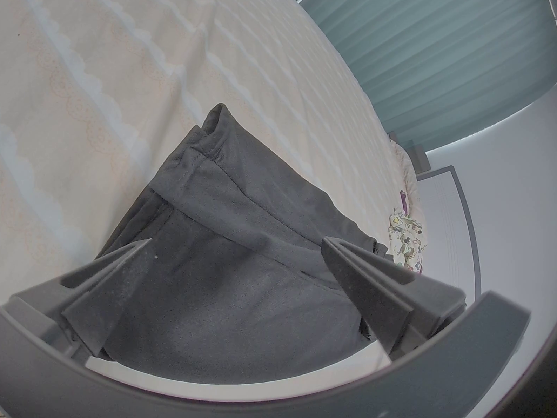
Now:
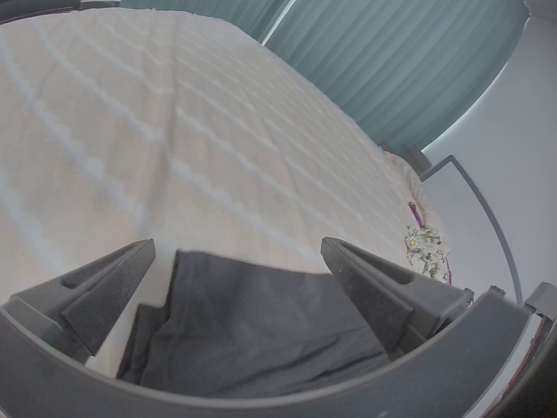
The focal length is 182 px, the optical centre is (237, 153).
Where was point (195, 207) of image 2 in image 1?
[222, 92]
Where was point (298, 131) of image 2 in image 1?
[316, 79]
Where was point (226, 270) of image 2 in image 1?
[241, 145]
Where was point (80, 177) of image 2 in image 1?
[127, 40]
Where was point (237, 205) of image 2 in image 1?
[256, 105]
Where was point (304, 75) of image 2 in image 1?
[332, 43]
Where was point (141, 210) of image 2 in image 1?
[178, 75]
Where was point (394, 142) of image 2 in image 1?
[401, 136]
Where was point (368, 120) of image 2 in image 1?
[383, 106]
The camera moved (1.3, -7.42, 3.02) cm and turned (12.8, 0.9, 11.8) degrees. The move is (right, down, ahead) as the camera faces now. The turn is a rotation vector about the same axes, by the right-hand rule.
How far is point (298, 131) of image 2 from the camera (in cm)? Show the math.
Same point in image 1: (316, 79)
Lens distortion: too large to triangulate
Depth ~ 43.7 cm
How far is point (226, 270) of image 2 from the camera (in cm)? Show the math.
Same point in image 1: (241, 145)
Lens distortion: too large to triangulate
Depth ~ 14.7 cm
